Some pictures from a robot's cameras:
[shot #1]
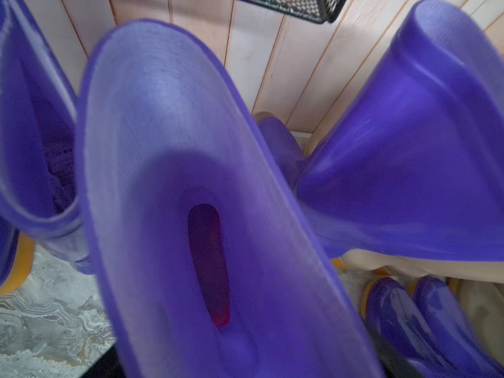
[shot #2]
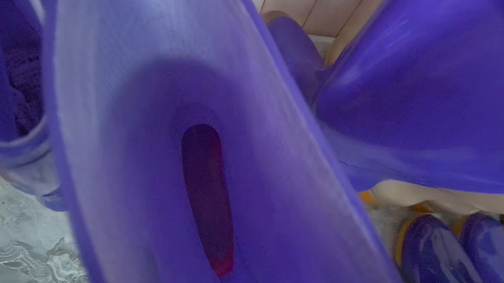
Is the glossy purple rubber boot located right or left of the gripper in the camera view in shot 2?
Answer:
Right
